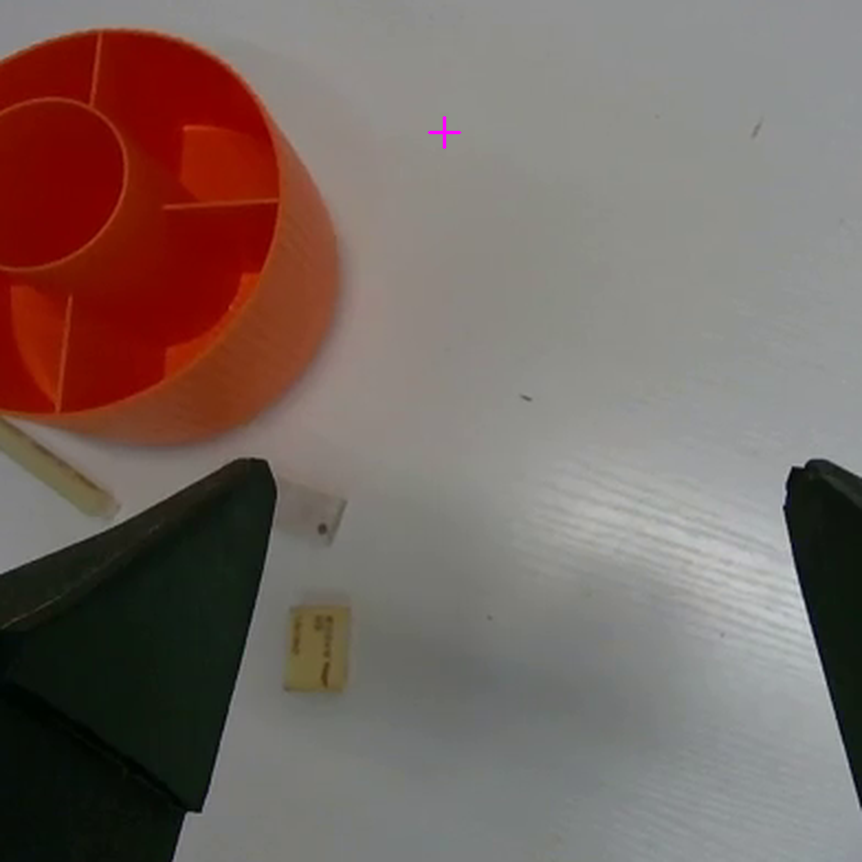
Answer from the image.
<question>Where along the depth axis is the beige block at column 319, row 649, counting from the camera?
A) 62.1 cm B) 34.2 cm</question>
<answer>B)</answer>
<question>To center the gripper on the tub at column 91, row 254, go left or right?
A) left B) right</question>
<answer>A)</answer>
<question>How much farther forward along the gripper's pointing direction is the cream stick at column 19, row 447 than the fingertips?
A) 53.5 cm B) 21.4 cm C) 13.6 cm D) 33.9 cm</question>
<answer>C)</answer>
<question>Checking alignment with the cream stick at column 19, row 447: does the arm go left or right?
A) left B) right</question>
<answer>A)</answer>
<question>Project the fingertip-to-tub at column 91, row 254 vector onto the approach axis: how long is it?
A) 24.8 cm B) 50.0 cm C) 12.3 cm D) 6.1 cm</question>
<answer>C)</answer>
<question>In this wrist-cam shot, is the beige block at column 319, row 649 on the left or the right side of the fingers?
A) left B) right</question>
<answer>A)</answer>
